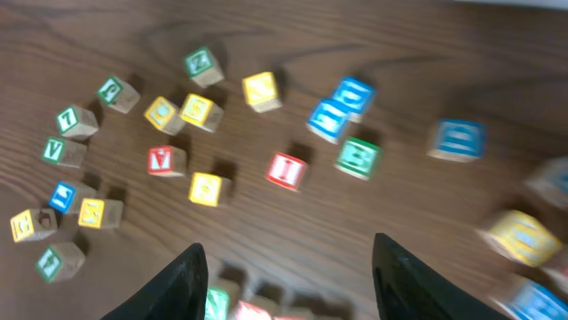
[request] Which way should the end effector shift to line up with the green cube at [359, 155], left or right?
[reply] Right
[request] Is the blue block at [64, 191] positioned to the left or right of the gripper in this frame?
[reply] Left
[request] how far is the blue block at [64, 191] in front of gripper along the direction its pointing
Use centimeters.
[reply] 21.6 cm
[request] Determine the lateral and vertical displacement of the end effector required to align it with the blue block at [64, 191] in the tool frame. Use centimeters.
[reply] Left 25.7 cm and down 10.3 cm
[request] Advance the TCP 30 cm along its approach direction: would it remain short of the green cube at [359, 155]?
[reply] No
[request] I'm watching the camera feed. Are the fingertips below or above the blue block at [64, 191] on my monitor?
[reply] Below
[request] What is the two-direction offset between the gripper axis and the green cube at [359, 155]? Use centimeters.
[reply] Right 7.2 cm and down 3.7 cm
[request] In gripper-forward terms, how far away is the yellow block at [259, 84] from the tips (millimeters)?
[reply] 235 mm
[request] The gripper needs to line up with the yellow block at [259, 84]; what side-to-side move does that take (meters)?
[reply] Left 0.024 m
